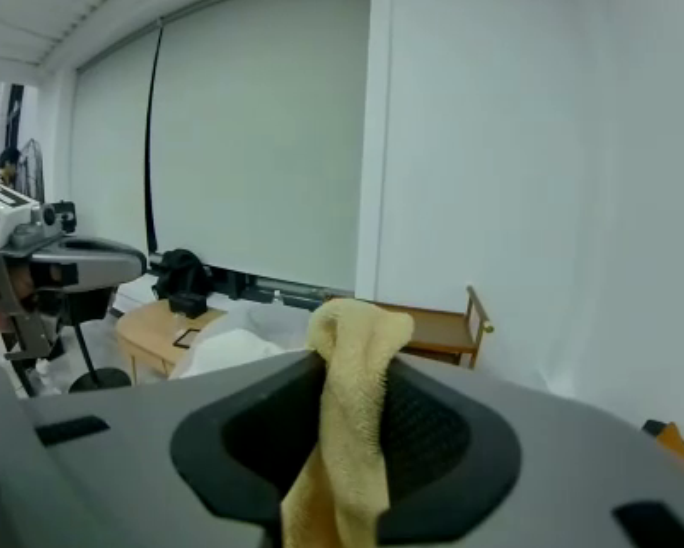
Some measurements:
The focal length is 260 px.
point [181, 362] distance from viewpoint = 871 mm.
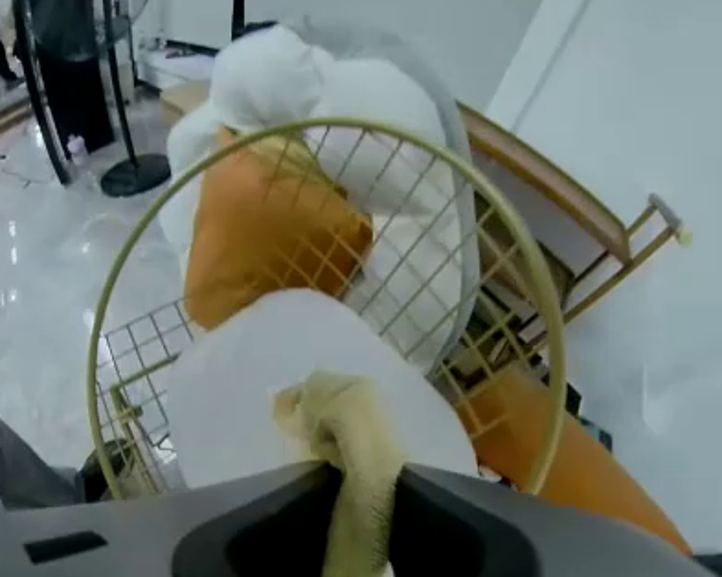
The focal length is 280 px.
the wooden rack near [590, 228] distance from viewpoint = 500 mm.
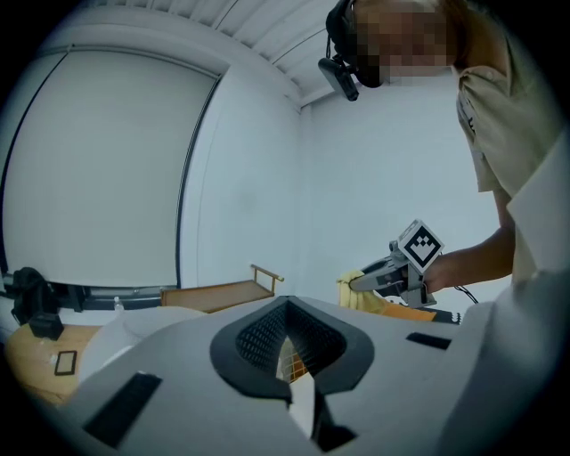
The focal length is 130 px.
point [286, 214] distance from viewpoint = 1306 mm.
